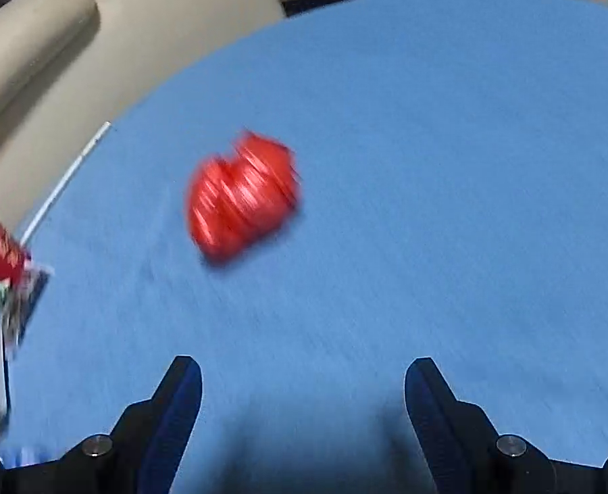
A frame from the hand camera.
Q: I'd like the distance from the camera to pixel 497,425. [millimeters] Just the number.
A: 147
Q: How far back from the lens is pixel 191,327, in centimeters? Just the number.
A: 24.4
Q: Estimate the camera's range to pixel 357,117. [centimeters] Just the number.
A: 30.4
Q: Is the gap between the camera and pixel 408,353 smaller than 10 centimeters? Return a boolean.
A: False
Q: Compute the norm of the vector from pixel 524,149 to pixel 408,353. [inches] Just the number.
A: 5.7
